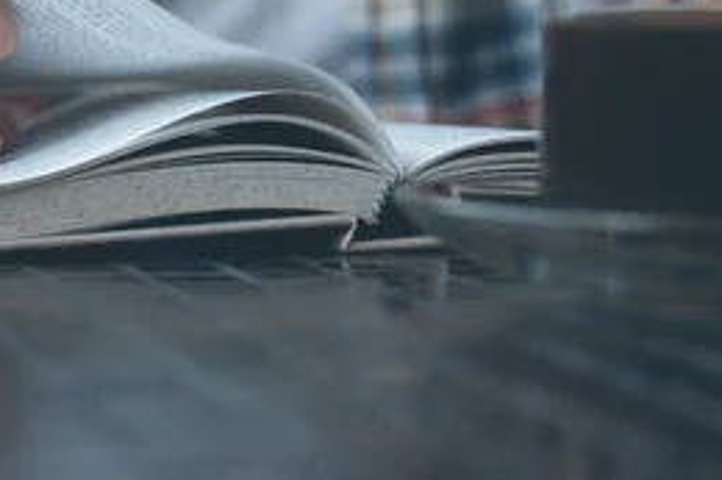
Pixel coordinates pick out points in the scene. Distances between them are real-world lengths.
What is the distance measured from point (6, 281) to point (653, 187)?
0.20 m

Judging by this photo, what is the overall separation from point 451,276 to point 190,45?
14 centimetres

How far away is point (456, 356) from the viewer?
17.7 inches

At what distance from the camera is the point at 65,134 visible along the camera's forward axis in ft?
2.34

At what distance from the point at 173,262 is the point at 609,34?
0.17m

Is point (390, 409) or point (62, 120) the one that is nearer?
point (390, 409)

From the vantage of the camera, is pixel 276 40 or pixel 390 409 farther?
pixel 276 40

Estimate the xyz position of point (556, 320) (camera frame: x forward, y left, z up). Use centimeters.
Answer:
(50, -5, -2)

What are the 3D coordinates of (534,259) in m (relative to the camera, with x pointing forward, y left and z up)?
(0.49, -0.05, 0.00)

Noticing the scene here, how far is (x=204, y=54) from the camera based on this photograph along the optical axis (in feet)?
2.20

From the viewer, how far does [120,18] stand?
0.67 m

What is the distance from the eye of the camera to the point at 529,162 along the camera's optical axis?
0.69 m

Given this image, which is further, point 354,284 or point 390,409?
point 354,284

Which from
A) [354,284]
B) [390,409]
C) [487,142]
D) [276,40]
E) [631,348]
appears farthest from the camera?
[276,40]

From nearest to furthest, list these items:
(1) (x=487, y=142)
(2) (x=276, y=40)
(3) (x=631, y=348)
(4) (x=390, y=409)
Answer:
(4) (x=390, y=409) < (3) (x=631, y=348) < (1) (x=487, y=142) < (2) (x=276, y=40)

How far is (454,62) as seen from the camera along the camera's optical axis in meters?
1.19

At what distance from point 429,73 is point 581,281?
0.70 m

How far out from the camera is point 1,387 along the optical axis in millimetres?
408

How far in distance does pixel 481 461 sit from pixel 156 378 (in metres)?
0.10

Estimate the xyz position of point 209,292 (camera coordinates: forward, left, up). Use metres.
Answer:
(0.55, 0.04, -0.02)

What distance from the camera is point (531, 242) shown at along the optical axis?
484mm

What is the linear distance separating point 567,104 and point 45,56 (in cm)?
24

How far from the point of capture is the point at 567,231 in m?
0.47
